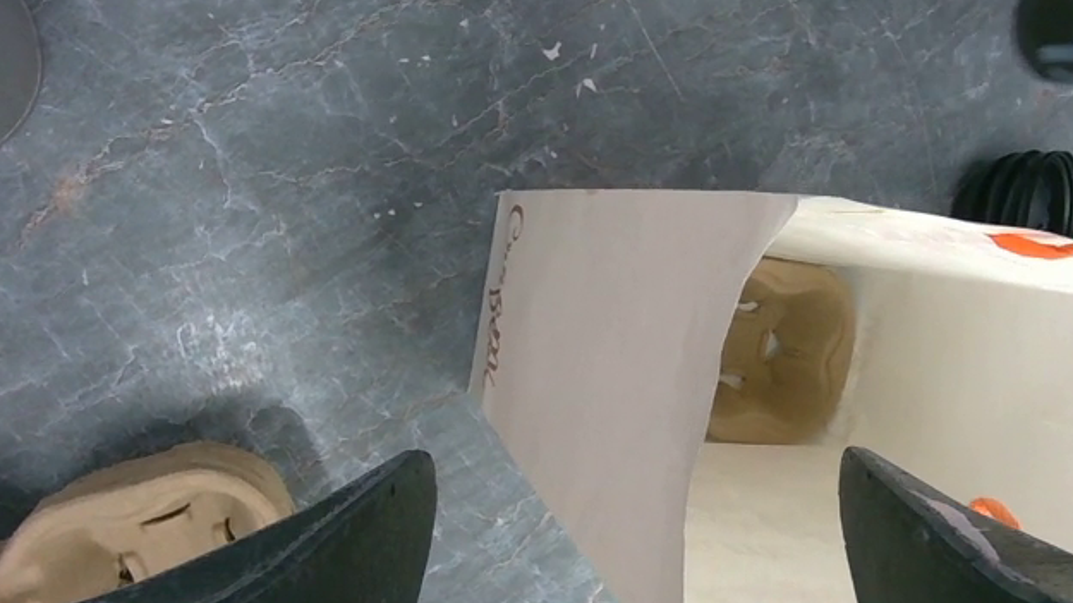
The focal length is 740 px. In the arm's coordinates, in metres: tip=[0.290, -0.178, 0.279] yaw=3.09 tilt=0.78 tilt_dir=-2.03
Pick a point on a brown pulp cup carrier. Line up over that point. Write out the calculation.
Brown pulp cup carrier: pixel (158, 509)
Where the gripper would land: (450, 317)
Gap right in the picture ≈ -0.128 m
Gap up in the picture ≈ -0.065 m
Picture right, in the arm's axes = (cos(yaw), sin(yaw)) = (cos(3.09), sin(3.09)) = (-0.999, 0.052)
Picture up, in the arm's axes = (-sin(yaw), cos(yaw)) = (-0.052, -0.999)
Move = gap right · picture right + gap up · picture up = -0.128 · (-0.999, 0.052) + (-0.065) · (-0.052, -0.999) = (0.131, 0.058) m
New position = tip + move = (0.290, -0.178) + (0.131, 0.058) = (0.421, -0.120) m
Distance to move = √(0.131² + 0.058²) = 0.143 m
Lined up before the move (within 0.02 m)? 0.143 ≥ 0.02, so no
